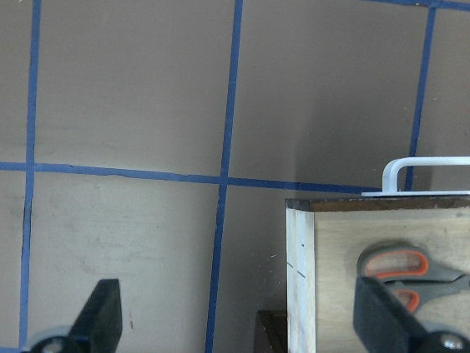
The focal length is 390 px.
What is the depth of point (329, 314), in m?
0.387
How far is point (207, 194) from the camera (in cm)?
49.7
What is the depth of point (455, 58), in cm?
49.4
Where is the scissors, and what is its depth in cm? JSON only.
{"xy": [404, 267], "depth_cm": 39.2}
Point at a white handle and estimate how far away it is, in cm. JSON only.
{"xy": [391, 171], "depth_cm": 35.1}
